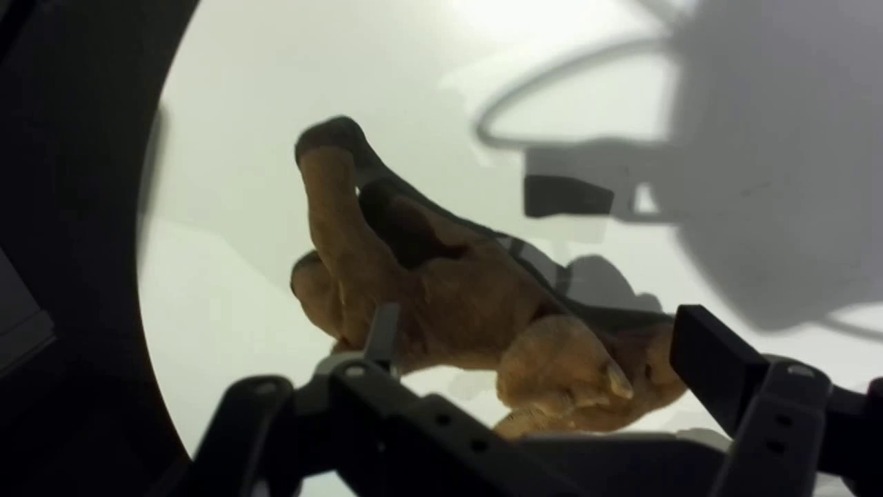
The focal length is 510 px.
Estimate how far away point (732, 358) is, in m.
0.127
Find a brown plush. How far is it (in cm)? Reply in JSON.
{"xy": [587, 377], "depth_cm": 21.6}
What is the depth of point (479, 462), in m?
0.081
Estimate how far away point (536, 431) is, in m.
0.262
